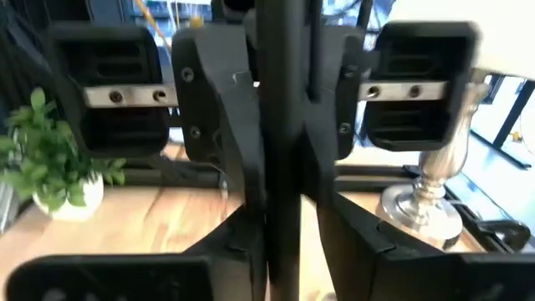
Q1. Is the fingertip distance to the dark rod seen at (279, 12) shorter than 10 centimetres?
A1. yes

